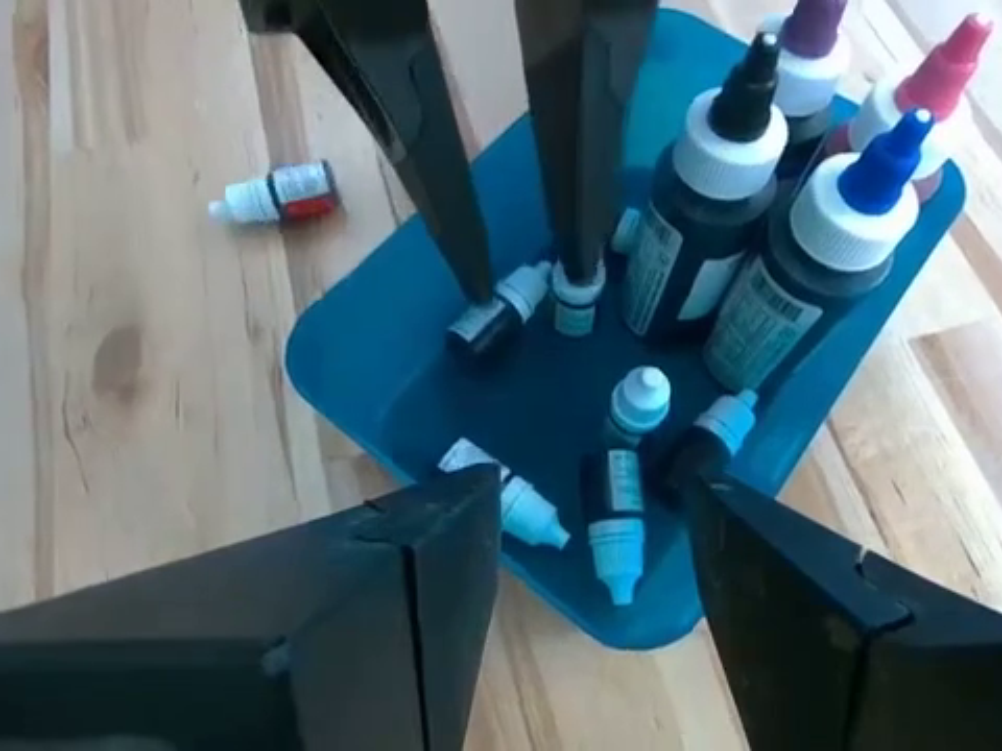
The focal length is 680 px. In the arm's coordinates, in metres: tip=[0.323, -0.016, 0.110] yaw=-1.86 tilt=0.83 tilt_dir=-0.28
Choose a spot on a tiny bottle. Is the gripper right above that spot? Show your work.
Tiny bottle: pixel (516, 293)
Going straight down, the gripper lands at: (579, 602)
Offset right in the picture ≈ -0.020 m
Offset up in the picture ≈ 0.105 m
Picture right, in the arm's axes = (cos(yaw), sin(yaw)) = (cos(-1.86), sin(-1.86)) = (-0.285, -0.958)
Picture up, in the arm's axes = (-sin(yaw), cos(yaw)) = (0.958, -0.285)
Move = offset right * picture right + offset up * picture up = -0.020 * (-0.285, -0.958) + 0.105 * (0.958, -0.285) = (0.106, -0.011) m
Target = tip + move = (0.323, -0.016) + (0.106, -0.011) = (0.429, -0.027) m
Length of the move = sqrt(0.106^2 + (-0.011)^2) = 0.107 m
Lined up (within 0.02 m)? 0.107 >= 0.02, so no
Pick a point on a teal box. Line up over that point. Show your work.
Teal box: pixel (401, 397)
Going straight down, the gripper lands at: (579, 602)
Offset right in the picture ≈ -0.062 m
Offset up in the picture ≈ 0.070 m
Picture right, in the arm's axes = (cos(yaw), sin(yaw)) = (cos(-1.86), sin(-1.86)) = (-0.285, -0.958)
Picture up, in the arm's axes = (-sin(yaw), cos(yaw)) = (0.958, -0.285)
Move = offset right * picture right + offset up * picture up = -0.062 * (-0.285, -0.958) + 0.070 * (0.958, -0.285) = (0.085, 0.039) m
Target = tip + move = (0.323, -0.016) + (0.085, 0.039) = (0.408, 0.023) m
Length of the move = sqrt(0.085^2 + 0.039^2) = 0.094 m
Lined up already (within 0.02 m)? 0.094 >= 0.02, so no
